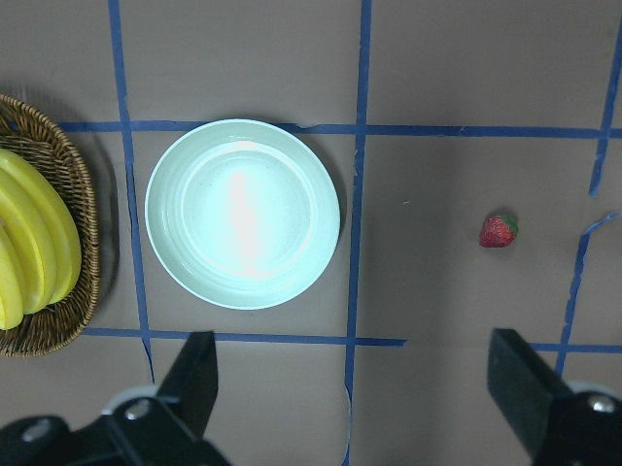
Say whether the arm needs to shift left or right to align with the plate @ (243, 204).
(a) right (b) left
(b)
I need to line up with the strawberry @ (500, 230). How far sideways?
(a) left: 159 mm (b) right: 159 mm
(b)
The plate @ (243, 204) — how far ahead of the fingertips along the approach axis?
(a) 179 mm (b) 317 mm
(b)
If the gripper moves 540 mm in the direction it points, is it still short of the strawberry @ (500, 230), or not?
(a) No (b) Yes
(a)
